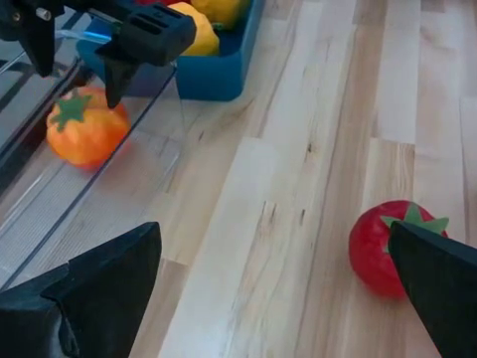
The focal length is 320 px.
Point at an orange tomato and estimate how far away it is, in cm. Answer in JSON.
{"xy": [88, 127], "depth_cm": 29.1}
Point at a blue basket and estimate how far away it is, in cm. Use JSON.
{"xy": [210, 75], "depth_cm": 34.1}
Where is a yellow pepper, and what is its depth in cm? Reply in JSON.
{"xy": [204, 48], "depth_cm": 35.9}
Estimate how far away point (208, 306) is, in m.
0.259
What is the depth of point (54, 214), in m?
0.316
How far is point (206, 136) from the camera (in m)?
0.352
